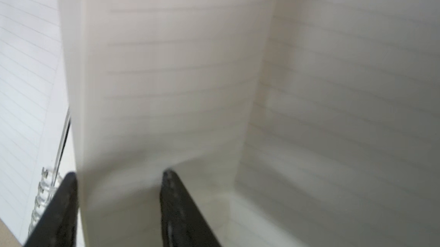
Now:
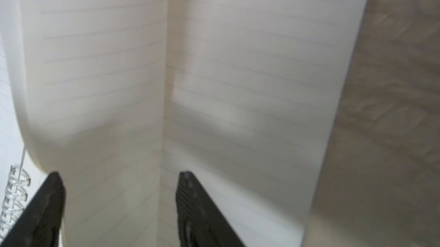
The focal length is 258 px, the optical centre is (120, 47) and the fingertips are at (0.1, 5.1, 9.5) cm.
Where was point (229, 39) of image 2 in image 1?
[351, 52]
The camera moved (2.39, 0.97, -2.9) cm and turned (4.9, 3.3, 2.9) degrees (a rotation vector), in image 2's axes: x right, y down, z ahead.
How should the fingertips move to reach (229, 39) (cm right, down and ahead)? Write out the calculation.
Same point in image 1: (351, 52)
Lens distortion: small
Without the rotation = (351, 52) rotated by (-4.9, -3.3, -2.9) degrees = (327, 63)
Disparity in x = 327 − 229 = 98 px
Pixels from centre = 327 − 120 = 207 px
Depth = (focal length × move right − pixels from centre × move ahead) / disparity = (258 × 2.39 − 207 × (-2.9)) / 98 = (616.62 − (-600.3)) / 98 = 1216.92 / 98 = 12.4 cm
Right of the camera = (x − centre x) × depth / focal length = (229 − 120) × 12.4 / 258 = 5.2 cm
Down from the camera = (y − centre y) × depth / focal length = (39 − 47) × 12.4 / 258 = -0.4 cm
From the fingertips = (right, down, depth) − fingertips = (5.2, -0.4, 12.4) − (0.1, 5.1, 9.5) = (5.1, -5.5, 2.9) cm
Is that point where the fingertips would close? no
